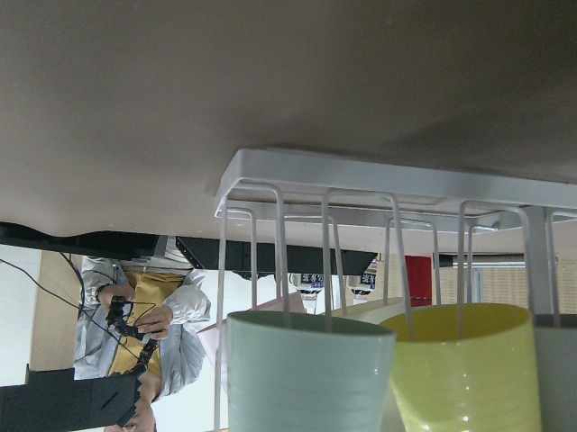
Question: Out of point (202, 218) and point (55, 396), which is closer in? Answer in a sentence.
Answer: Between point (202, 218) and point (55, 396), the one that comes first in depth is point (202, 218).

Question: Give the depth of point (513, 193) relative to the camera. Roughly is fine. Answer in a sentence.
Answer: The range from the camera to point (513, 193) is 23 cm.

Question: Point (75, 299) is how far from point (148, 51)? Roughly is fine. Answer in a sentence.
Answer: Measured point to point, point (148, 51) and point (75, 299) are 111 cm apart.

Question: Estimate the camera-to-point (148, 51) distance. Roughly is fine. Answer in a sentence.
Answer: Looking through the camera, point (148, 51) is about 11 cm away.

